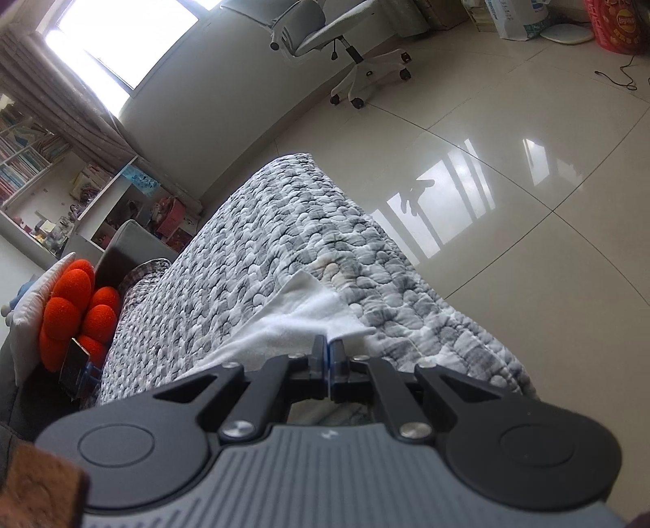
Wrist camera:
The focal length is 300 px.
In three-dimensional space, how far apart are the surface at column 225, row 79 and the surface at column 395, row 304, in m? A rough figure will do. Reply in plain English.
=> The 3D distance between the surface at column 225, row 79 and the surface at column 395, row 304 comes to 2.18 m.
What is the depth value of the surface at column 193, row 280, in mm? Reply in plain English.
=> In this image, the depth of the surface at column 193, row 280 is roughly 401 mm.
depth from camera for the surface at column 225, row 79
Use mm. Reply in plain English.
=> The distance between the lens and the surface at column 225, row 79 is 1732 mm.
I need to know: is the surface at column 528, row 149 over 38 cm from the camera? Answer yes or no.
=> yes
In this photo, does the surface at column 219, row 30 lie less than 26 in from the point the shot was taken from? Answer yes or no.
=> no
